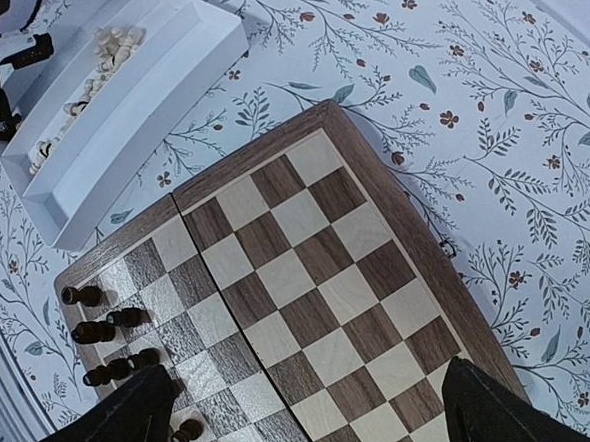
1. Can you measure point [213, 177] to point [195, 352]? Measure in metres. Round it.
I'd say 0.13 m.
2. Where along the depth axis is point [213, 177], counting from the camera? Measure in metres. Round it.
The camera is 0.24 m from point [213, 177].
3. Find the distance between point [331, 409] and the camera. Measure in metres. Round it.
It's 0.20 m away.
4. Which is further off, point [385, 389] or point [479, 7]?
Farther: point [479, 7]
